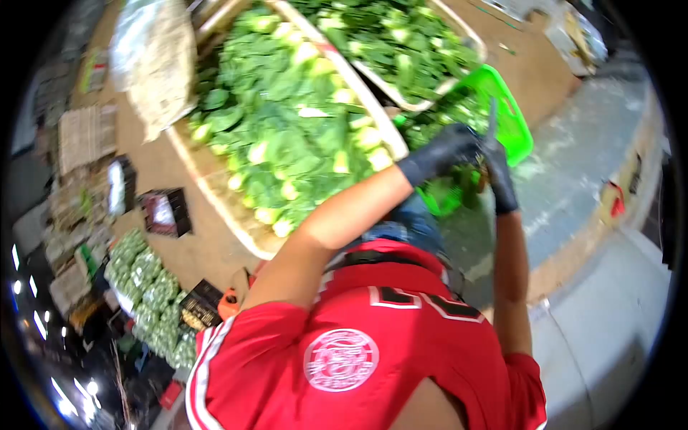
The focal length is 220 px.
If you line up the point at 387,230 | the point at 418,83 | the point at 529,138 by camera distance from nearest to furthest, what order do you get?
1. the point at 387,230
2. the point at 418,83
3. the point at 529,138

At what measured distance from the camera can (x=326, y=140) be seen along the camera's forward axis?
0.508m

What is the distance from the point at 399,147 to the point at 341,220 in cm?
24.0

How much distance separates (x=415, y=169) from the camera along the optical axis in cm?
30.5

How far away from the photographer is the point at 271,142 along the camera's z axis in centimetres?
52.1

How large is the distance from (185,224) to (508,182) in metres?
2.091

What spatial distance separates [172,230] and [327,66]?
184.4 centimetres

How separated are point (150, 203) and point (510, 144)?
2710 mm

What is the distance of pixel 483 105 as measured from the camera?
3.070 ft

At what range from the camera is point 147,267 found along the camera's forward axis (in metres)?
1.736

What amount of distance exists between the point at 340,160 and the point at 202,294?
2.054 m

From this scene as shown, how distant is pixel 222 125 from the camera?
52.3 cm

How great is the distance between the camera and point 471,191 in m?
0.364

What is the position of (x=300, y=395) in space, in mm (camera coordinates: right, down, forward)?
(-30, 129, 116)

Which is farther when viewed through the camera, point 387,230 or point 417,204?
point 417,204

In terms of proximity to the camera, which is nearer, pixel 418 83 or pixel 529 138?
pixel 418 83

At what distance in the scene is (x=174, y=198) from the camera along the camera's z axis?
4.652ft

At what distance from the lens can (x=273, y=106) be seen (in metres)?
0.498

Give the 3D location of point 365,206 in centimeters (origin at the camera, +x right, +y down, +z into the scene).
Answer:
(3.2, -1.2, 29.6)

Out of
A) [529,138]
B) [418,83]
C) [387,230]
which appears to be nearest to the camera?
[387,230]

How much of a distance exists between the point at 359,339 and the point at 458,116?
1.212m

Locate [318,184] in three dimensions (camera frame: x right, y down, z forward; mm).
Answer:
(-58, -78, 554)
